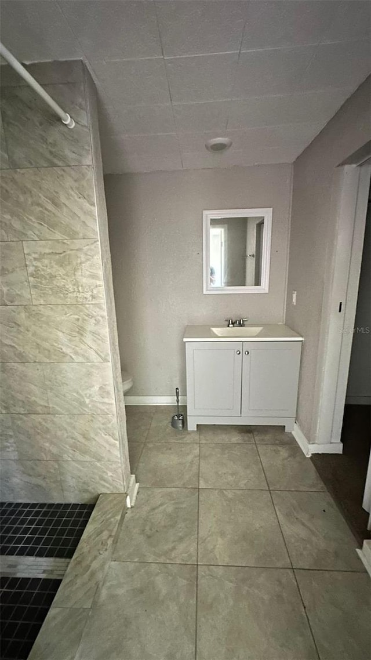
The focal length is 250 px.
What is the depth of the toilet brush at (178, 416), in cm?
228.3
